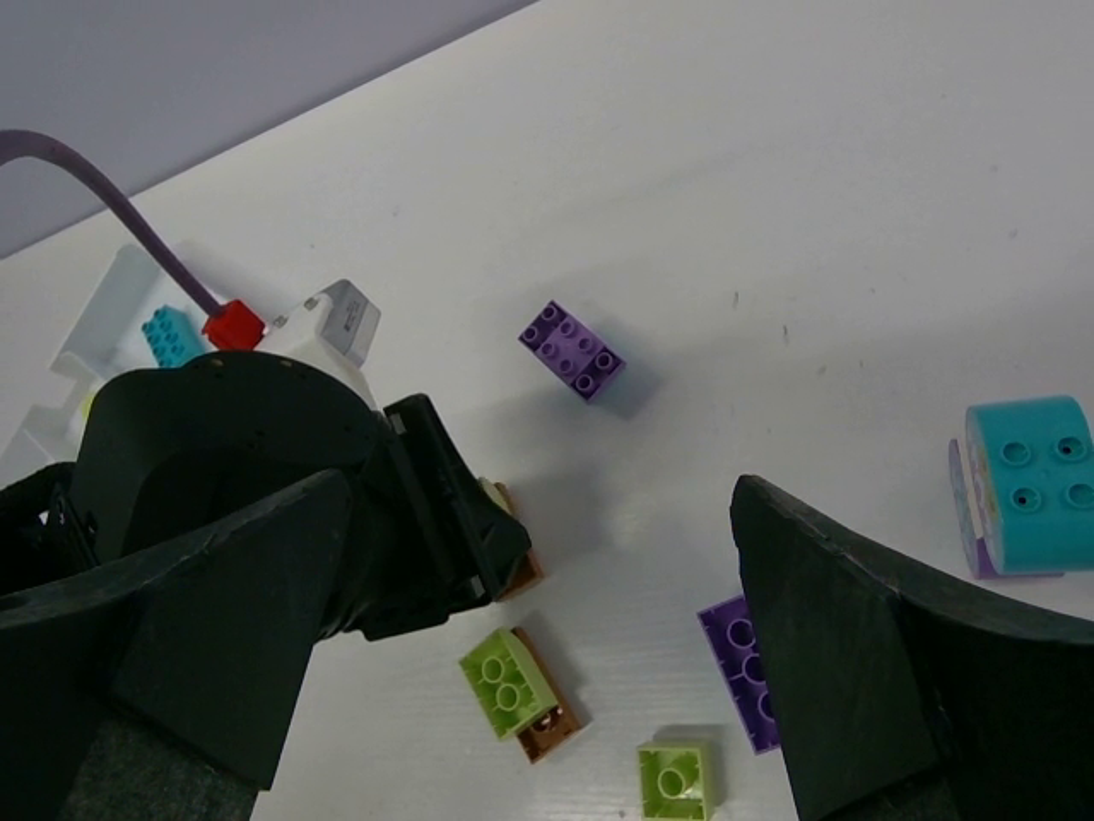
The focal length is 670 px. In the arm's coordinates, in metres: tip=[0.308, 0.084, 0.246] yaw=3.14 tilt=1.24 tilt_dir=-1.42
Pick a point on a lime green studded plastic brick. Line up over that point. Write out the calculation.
Lime green studded plastic brick: pixel (503, 674)
Where the gripper would land: (743, 576)
Offset right in the image ≈ -0.121 m
Offset up in the image ≈ -0.048 m
Image right, in the arm's axes = (cos(yaw), sin(yaw)) = (cos(3.14), sin(3.14)) = (-1.000, 0.002)
Image up, in the arm's axes = (-sin(yaw), cos(yaw)) = (-0.002, -1.000)
Move = offset right × image right + offset up × image up = -0.121 × (-1.000, 0.002) + (-0.048) × (-0.002, -1.000) = (0.121, 0.048) m
Goal = tip + move = (0.308, 0.084) + (0.121, 0.048) = (0.429, 0.132) m
Distance to move = √(0.121² + 0.048²) = 0.130 m
Lined up to begin with (within 0.02 m)? 0.130 ≥ 0.02, so no
